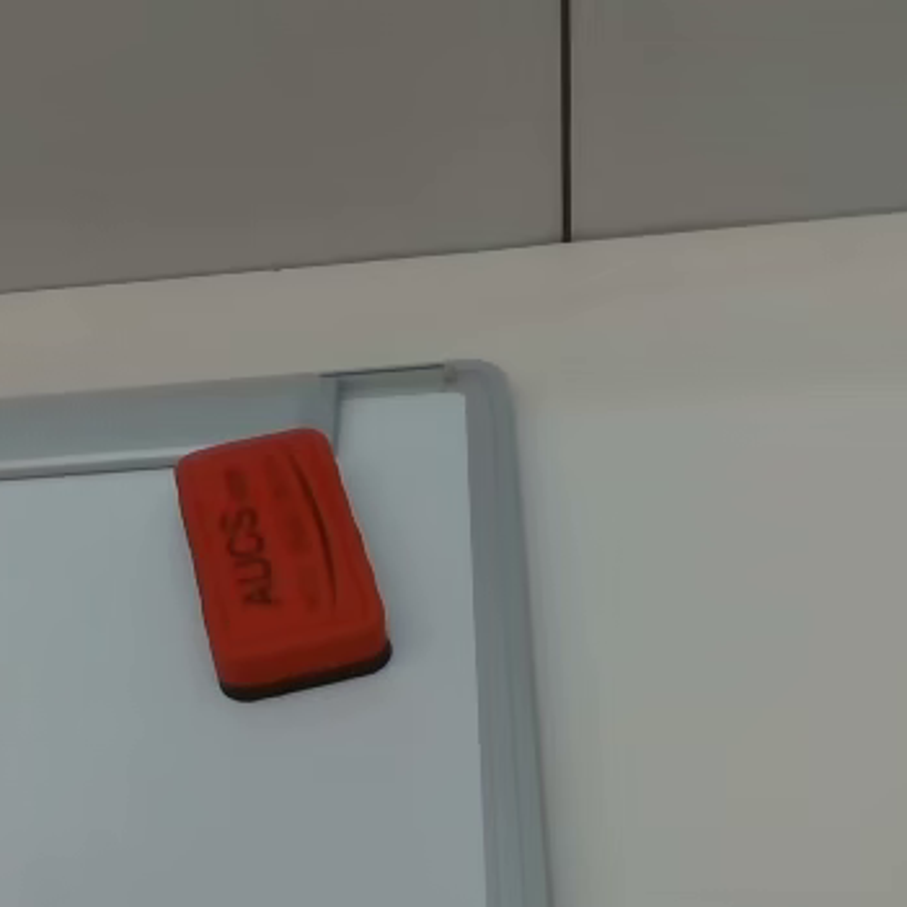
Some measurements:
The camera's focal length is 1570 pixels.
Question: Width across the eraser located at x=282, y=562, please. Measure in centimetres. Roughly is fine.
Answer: 6 centimetres

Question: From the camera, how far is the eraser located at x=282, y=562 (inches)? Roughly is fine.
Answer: 20 inches

